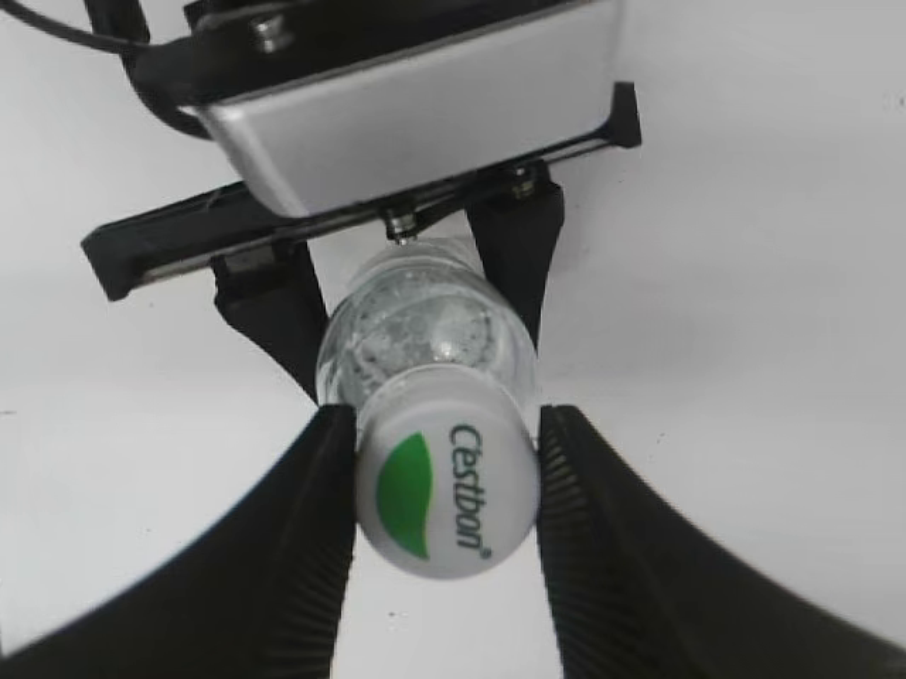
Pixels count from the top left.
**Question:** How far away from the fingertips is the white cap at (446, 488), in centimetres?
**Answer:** 1.2

